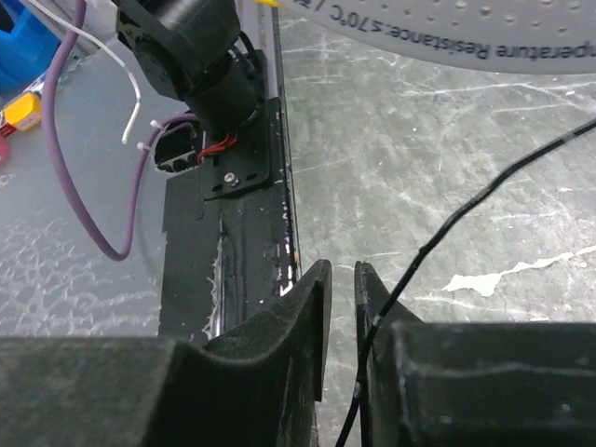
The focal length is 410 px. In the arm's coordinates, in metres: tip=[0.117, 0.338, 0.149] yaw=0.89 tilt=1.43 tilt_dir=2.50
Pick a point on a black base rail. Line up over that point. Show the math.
Black base rail: at (226, 233)
Going straight down, the gripper lands at: (404, 359)
Offset right in the picture ≈ -0.151 m
Offset up in the picture ≈ 0.115 m
Picture right, in the arm's axes = (cos(yaw), sin(yaw)) = (cos(0.89), sin(0.89)) = (0.629, 0.777)
Picture up, in the arm's axes = (-sin(yaw), cos(yaw)) = (-0.777, 0.629)
Move = offset right · picture right + offset up · picture up = -0.151 · (0.629, 0.777) + 0.115 · (-0.777, 0.629) = (-0.184, -0.045) m
Target = tip + move = (0.117, 0.338) + (-0.184, -0.045) = (-0.067, 0.293) m
Distance to move = √((-0.184)² + (-0.045)²) = 0.189 m
Lined up before the move (within 0.02 m)? 0.189 ≥ 0.02, so no
